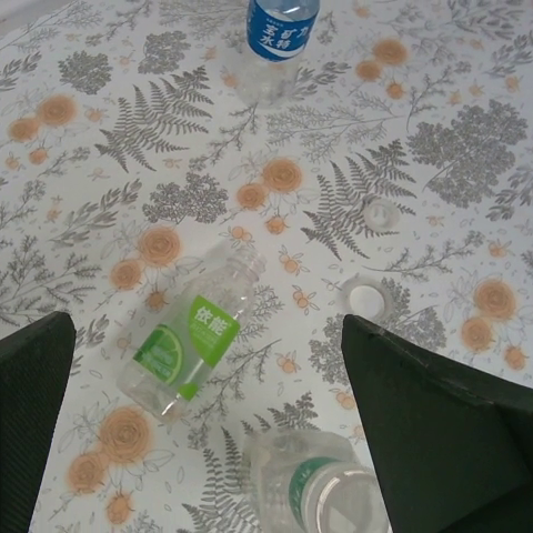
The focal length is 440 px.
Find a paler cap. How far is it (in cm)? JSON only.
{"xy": [383, 213], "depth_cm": 43.9}
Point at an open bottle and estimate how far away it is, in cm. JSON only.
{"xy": [312, 494], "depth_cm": 18.6}
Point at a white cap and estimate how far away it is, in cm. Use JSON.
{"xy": [365, 295], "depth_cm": 41.1}
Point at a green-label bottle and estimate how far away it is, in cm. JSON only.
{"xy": [183, 344], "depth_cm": 33.6}
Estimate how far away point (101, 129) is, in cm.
46.2
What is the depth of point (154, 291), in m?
0.41
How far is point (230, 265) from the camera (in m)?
0.41
